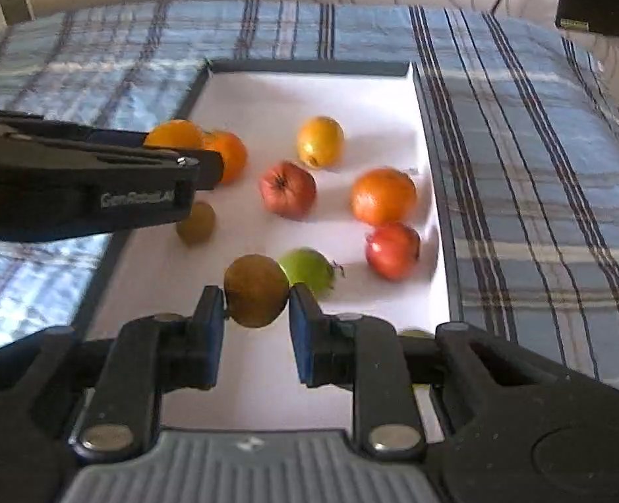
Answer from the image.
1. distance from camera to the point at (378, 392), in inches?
~2.9 inches
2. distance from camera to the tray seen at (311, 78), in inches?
~14.6 inches
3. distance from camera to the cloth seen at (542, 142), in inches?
~13.9 inches
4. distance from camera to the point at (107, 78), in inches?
~17.2 inches
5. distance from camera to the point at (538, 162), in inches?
~13.3 inches
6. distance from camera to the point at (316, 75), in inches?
~14.6 inches
